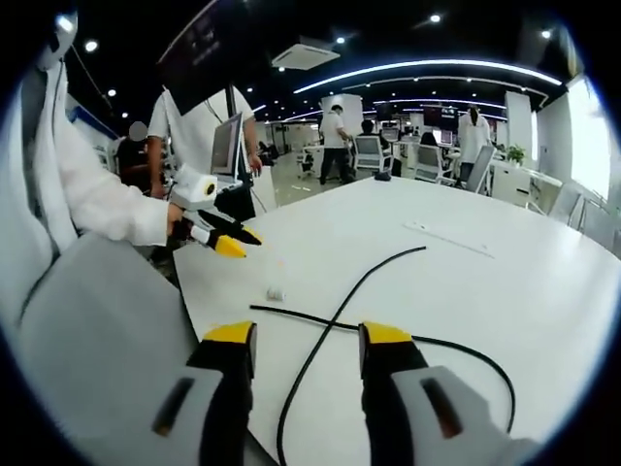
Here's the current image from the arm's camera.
Query: Out of the point at (179, 179) and the point at (160, 370), which one is the farther away?
Result: The point at (179, 179)
Query: What distance separates the point at (253, 310) from the camera?
Result: 0.334 metres
Query: Next, the distance between the point at (164, 210) and the point at (160, 370).
Result: 0.261 metres
Query: Tell me the depth offset from the point at (284, 215) to the point at (310, 194).
Result: 2.734 metres
Query: What's the distance to the point at (164, 210) from the camera position?
Result: 0.291 metres
Query: Guess how far the point at (471, 282) is from the lens.
Result: 0.303 metres
